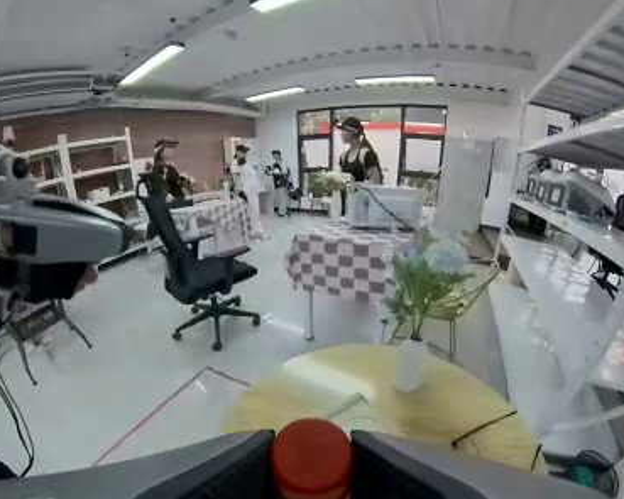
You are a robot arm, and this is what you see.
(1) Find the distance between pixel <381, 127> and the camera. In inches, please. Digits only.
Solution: 206.9
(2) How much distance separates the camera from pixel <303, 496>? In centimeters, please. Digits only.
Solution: 6.2
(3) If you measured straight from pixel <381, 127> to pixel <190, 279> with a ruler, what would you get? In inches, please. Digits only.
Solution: 204.3
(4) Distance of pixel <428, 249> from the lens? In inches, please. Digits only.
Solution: 15.6
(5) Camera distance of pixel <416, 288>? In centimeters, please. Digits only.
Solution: 42.8
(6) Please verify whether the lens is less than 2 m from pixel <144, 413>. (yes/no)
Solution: Yes.
